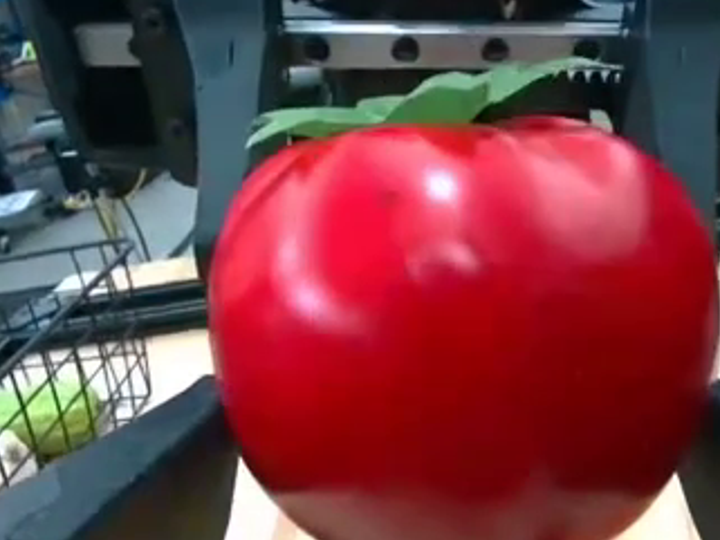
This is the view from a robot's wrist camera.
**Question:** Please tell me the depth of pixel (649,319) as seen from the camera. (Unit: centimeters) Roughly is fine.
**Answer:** That's 8 cm.

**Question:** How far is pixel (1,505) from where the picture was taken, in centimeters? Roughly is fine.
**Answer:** I'd say 7 cm.

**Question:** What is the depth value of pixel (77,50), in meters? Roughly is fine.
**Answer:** The depth is 0.16 m.

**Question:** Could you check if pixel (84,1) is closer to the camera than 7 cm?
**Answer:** nope

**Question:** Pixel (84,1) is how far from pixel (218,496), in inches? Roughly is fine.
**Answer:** Estimated: 5 in.

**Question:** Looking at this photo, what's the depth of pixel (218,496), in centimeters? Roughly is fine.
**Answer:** The depth is 10 cm.

